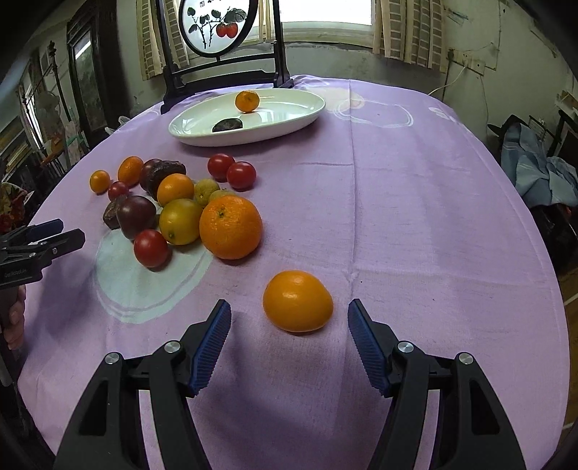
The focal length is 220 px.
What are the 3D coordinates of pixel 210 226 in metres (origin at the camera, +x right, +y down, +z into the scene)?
(-0.052, -0.013, 0.139)

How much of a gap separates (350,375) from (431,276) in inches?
3.53

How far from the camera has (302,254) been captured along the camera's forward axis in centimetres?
15.9

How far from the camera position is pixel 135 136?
1.201 ft

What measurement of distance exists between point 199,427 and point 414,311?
14.9 cm

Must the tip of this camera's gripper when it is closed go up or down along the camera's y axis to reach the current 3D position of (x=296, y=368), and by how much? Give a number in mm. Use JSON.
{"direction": "down", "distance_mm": 31}

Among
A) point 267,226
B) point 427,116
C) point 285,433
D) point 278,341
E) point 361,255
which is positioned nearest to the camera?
point 285,433

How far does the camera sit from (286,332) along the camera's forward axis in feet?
0.409

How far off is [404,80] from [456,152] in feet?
2.883

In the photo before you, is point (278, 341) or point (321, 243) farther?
point (321, 243)

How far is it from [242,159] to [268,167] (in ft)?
0.134

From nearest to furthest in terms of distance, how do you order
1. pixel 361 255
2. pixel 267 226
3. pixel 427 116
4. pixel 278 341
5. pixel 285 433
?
pixel 285 433
pixel 278 341
pixel 361 255
pixel 267 226
pixel 427 116

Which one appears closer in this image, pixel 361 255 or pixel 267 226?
pixel 361 255

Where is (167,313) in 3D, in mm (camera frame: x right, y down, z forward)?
(-86, 47, 134)

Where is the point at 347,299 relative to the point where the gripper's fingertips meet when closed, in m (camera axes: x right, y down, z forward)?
(0.035, -0.003, 0.005)

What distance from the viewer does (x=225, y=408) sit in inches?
3.79

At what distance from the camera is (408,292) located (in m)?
0.131

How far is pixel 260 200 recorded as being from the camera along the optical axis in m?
0.200

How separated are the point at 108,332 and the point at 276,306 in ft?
0.457

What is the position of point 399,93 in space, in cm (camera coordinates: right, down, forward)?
(27.5, -38.6, 41.4)

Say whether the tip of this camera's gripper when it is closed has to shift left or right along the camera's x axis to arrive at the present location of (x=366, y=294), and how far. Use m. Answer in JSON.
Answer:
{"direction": "right", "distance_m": 0.048}

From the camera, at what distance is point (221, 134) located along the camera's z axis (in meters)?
0.225

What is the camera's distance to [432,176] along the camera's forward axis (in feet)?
0.684

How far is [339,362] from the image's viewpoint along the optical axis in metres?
0.111

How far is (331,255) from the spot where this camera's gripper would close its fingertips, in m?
0.050

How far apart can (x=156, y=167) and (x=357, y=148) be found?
0.234 meters

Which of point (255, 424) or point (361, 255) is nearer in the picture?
point (255, 424)
